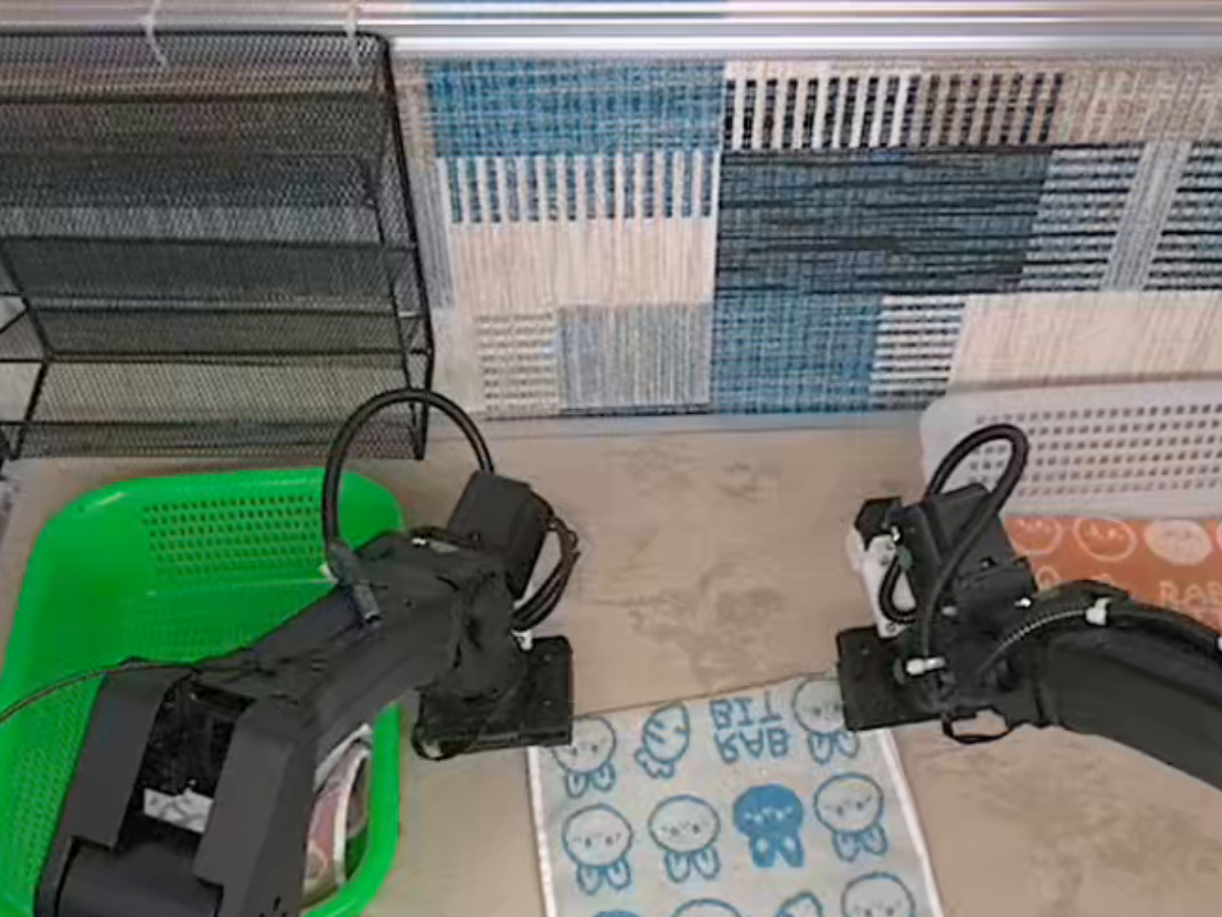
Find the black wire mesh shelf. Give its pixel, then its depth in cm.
(149, 241), 111.6 cm
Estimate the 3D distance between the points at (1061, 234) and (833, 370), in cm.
21.6
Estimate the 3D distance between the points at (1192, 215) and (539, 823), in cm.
68.9
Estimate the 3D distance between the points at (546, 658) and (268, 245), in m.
0.425
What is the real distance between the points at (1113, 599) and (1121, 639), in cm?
5.3
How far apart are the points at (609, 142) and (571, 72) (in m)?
0.063
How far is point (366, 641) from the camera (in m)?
0.674
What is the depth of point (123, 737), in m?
0.581
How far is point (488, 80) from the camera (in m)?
1.019
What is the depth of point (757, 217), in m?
1.116
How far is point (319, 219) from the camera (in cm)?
111.4
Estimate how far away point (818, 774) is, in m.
1.004
